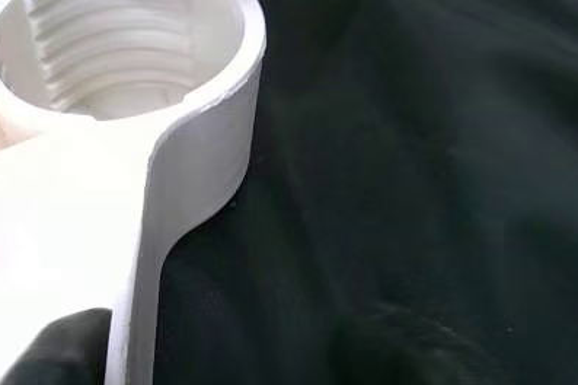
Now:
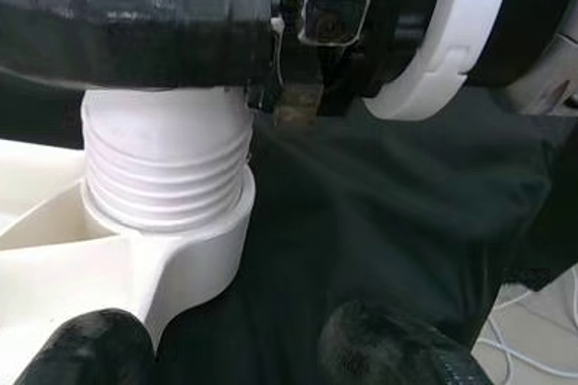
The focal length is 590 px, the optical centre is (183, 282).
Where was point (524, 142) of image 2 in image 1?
out of view
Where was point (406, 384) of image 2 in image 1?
on the gripper
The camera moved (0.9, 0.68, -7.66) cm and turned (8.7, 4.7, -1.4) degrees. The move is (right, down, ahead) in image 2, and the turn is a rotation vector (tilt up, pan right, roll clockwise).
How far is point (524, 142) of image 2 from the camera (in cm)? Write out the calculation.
Match in image 1: out of view, so can't triangulate
Depth by eye ≈ 25.2 cm
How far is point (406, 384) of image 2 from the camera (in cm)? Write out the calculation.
Match in image 1: it moves with the camera, so can't triangulate
Depth by eye ≈ 7.3 cm
